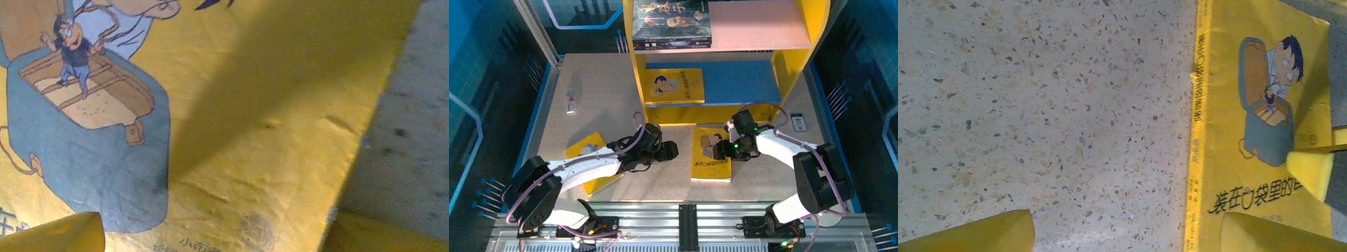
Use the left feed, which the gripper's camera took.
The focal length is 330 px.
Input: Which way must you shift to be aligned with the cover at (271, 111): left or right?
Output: To grasp the cover at (271, 111), the jaws have to slide right.
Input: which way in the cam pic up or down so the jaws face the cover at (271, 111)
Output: From the wrist cam's viewpoint, getting the tool on the cover at (271, 111) means going up.
